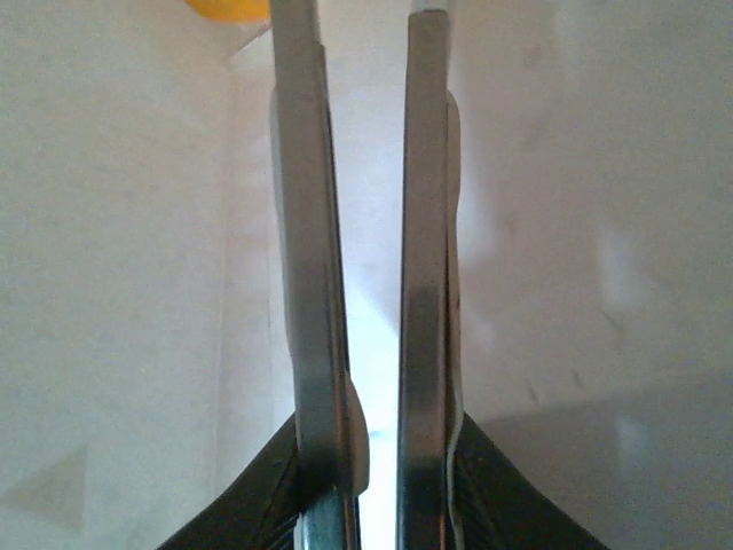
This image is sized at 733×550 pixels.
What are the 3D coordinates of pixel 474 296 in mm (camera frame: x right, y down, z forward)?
(43, 7, 179)

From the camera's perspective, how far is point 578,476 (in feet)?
0.547

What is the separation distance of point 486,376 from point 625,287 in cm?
6.2

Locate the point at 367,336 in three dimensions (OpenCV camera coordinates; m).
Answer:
(-0.001, 0.026, 0.206)

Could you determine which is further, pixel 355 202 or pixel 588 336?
pixel 355 202

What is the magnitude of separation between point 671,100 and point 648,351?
8.0 cm

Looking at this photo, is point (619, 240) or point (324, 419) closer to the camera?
point (324, 419)

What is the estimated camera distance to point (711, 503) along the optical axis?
146 millimetres

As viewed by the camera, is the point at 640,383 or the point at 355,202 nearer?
the point at 640,383

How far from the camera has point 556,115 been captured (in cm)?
15.3

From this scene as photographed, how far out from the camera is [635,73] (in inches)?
5.48

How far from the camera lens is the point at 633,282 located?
0.148 meters

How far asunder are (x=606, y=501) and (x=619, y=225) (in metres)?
0.101

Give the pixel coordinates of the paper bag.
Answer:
(115, 288)

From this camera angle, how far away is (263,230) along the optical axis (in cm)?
24.1

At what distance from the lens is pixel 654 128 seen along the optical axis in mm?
139

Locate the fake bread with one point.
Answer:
(229, 7)

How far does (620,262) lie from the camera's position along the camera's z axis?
14.9 centimetres

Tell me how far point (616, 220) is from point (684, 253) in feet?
0.072
